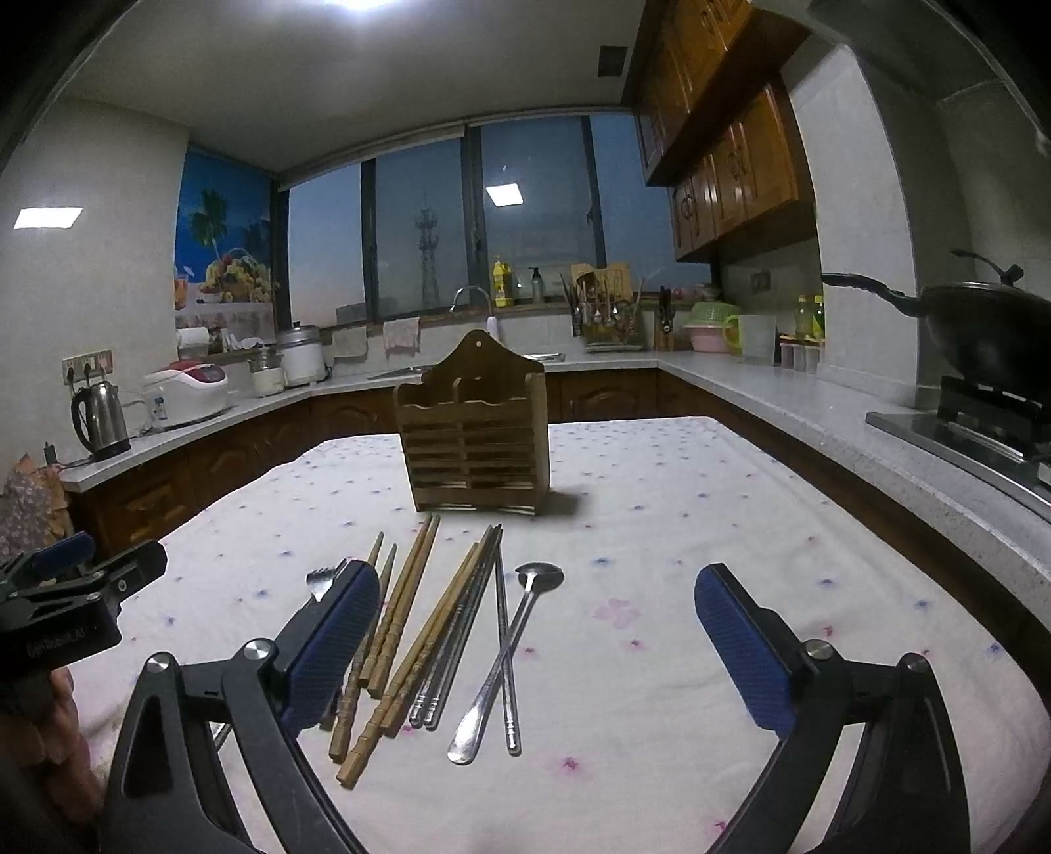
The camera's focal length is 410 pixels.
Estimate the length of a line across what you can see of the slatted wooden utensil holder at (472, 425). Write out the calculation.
True span ≈ 19.1 cm
Opposite edges: (467, 333), (475, 507)
Apparent span = √((475 - 467)² + (507 - 333)²) = 174 px
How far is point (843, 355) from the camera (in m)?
0.711
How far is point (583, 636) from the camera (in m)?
0.230
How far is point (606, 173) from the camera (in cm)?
181.8
